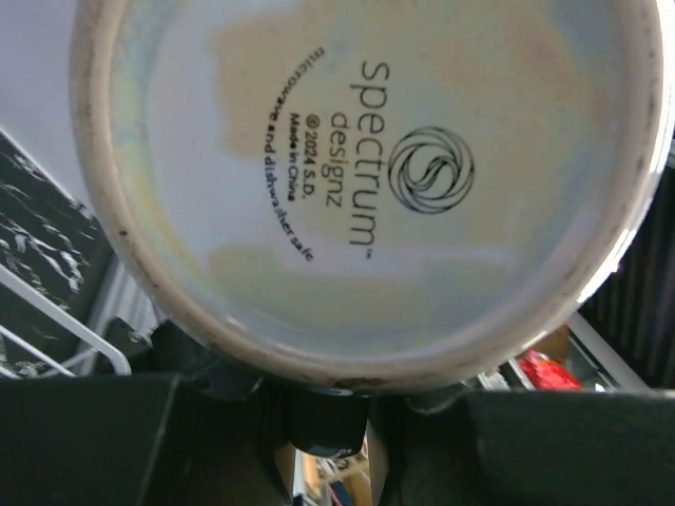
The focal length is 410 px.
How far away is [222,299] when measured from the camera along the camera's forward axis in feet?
0.260

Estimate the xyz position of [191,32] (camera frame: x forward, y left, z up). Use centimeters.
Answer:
(7.3, 2.6, 4.0)

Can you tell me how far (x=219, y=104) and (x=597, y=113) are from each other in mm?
69

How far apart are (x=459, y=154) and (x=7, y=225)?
1.738 feet

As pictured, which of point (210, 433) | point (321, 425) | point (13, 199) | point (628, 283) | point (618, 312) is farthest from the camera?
point (618, 312)

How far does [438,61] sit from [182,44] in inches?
1.81

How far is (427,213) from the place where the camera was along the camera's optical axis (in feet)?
0.256

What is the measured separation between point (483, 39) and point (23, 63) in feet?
2.135

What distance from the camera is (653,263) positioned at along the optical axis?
2.795 meters

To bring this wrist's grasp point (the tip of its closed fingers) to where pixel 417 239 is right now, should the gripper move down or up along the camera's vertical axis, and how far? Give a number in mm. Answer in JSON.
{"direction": "up", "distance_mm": 23}

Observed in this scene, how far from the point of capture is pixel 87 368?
452 mm

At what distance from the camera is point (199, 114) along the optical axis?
0.075 meters

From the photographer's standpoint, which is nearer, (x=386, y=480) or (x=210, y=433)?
(x=210, y=433)

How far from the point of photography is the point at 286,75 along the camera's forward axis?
0.240 feet

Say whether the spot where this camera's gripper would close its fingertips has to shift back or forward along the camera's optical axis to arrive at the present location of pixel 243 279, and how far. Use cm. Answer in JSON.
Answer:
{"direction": "back", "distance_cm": 7.0}

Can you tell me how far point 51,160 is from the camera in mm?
568

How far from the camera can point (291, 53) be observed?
7.2cm

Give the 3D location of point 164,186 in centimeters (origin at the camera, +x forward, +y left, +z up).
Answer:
(7.7, 3.3, 1.3)

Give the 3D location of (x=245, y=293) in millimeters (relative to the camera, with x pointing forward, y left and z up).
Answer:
(80, 18, -7)

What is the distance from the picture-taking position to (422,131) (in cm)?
7.6

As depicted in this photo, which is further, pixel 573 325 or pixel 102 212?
pixel 573 325

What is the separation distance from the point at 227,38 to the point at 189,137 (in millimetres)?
19

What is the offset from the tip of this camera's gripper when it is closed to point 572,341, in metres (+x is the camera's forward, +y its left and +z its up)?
(3.725, -2.217, -0.781)

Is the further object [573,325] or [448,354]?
[573,325]

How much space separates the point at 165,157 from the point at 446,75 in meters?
0.054

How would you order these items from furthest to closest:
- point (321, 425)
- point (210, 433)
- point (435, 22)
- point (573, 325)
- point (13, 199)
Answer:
point (573, 325), point (13, 199), point (321, 425), point (435, 22), point (210, 433)

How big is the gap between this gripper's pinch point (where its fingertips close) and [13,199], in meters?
0.494
